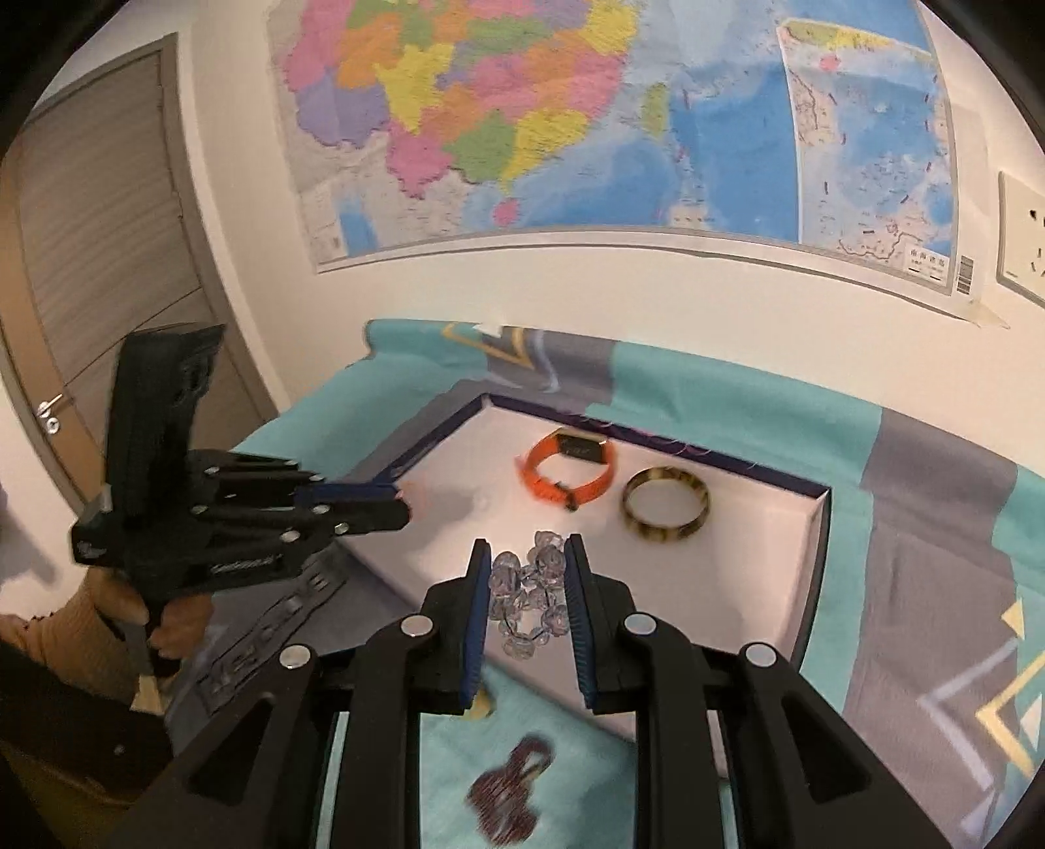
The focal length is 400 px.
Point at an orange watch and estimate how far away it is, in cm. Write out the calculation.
Pixel: (571, 443)
Opposite edges: (540, 497), (602, 436)
Size in pixels = √((602 - 540)² + (497 - 436)²) = 87 px
True size ≈ 6.4 cm
Depth = focal length · true size / size in pixels = 400 · 6.4 / 87 = 29.4 cm
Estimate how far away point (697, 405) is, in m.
0.33
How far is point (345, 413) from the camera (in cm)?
45.1
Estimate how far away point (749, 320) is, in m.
0.28
